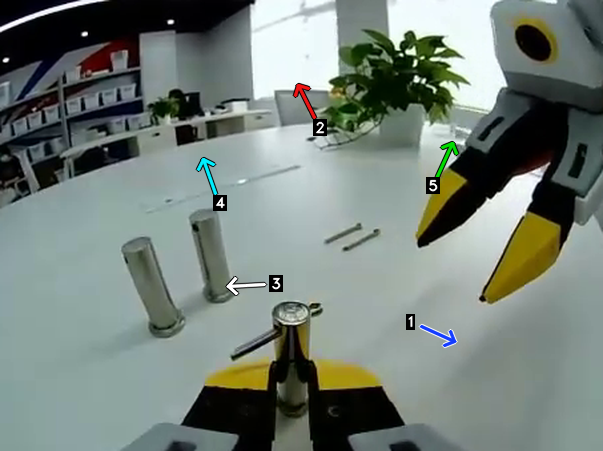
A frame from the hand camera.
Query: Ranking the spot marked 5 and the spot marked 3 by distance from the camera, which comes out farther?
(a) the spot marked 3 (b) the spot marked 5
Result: b
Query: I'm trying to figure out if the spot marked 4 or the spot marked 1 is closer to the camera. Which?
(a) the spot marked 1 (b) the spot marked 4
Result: a
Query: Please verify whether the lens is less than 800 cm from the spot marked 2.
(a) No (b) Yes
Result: b
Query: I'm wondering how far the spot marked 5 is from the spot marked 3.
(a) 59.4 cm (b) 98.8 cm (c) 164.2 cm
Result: b
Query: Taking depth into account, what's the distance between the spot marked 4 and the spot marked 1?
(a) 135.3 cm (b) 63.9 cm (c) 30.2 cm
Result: b
